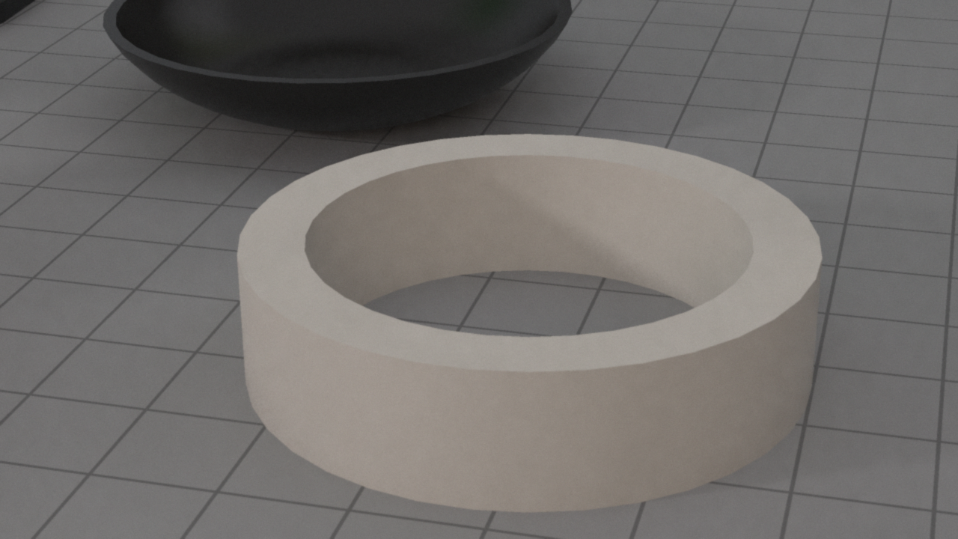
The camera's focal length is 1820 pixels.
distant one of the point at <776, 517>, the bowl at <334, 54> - The bowl at <334, 54>.
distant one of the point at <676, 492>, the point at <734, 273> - The point at <734, 273>.
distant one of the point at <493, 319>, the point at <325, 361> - The point at <493, 319>.
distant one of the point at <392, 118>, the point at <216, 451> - The point at <392, 118>.
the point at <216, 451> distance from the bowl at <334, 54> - 192 millimeters.
